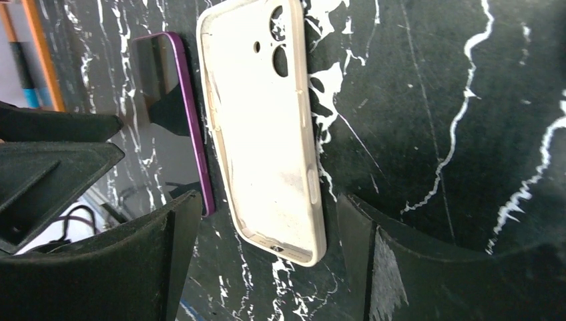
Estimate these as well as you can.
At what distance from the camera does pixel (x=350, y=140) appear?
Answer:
Around 13.9 cm
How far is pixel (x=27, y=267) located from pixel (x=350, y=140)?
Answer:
Around 12.1 cm
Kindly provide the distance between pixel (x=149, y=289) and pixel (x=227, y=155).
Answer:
Around 11.7 cm
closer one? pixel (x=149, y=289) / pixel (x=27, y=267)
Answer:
Pixel (x=27, y=267)
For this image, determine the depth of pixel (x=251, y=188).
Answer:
Around 19.3 cm
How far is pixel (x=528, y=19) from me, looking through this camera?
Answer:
Around 8.6 cm
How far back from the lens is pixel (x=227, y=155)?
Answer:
Around 19.9 cm
